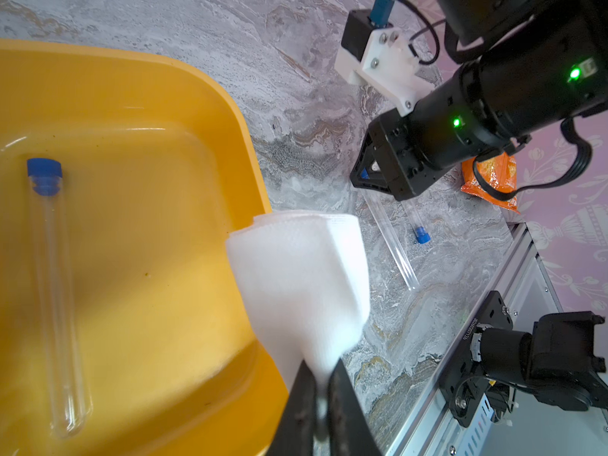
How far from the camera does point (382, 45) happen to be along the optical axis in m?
0.21

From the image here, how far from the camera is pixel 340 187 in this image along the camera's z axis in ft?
0.99

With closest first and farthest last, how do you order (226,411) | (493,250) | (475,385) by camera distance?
(226,411) → (475,385) → (493,250)

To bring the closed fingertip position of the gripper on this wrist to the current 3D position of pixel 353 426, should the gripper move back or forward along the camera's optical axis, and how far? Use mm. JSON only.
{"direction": "back", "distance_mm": 32}

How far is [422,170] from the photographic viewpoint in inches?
7.88

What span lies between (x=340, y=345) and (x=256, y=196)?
12.6 centimetres

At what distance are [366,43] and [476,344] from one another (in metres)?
0.38

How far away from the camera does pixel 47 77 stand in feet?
0.51

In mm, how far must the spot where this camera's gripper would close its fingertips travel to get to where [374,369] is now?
222

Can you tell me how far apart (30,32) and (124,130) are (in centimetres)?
8.6

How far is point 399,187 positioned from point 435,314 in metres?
0.22

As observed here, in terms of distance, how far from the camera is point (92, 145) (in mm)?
198

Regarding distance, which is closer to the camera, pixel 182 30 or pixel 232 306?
pixel 232 306

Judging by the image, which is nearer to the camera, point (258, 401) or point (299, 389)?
point (299, 389)

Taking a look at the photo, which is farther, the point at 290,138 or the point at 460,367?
the point at 460,367

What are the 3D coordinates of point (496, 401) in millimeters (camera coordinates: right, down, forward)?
(287, 241, 363)

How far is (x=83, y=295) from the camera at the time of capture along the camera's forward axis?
18.1cm

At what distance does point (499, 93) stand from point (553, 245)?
558 mm

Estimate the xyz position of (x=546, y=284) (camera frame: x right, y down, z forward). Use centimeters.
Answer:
(52.5, 11.5, 51.7)

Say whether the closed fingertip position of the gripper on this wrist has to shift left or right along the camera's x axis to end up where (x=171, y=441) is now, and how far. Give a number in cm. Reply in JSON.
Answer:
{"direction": "left", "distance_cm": 9.7}

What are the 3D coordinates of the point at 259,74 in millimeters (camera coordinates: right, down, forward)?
(-47, -155, 278)

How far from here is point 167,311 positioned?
20.1 cm

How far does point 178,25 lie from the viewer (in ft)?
0.81

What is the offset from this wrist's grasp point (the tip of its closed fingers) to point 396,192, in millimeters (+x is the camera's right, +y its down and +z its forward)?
(71, -77, 112)

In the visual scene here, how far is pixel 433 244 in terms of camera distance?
365 millimetres

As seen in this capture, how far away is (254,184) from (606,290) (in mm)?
709

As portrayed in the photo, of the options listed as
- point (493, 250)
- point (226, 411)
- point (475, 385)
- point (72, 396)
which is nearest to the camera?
point (72, 396)
